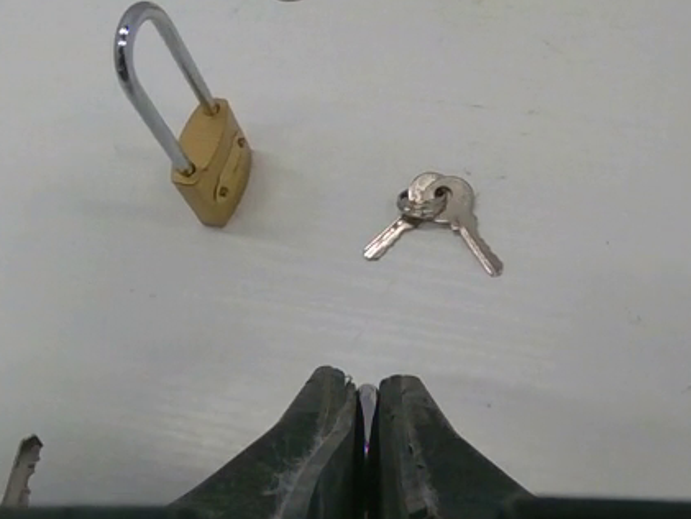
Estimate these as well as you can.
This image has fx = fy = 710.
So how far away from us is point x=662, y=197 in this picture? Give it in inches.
About 7.9 in
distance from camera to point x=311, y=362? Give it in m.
About 0.197 m
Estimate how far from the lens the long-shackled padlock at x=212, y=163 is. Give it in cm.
About 20.5 cm
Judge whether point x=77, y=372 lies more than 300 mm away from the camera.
No
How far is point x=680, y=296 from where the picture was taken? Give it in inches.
About 7.4 in
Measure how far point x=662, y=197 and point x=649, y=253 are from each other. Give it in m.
About 0.019 m
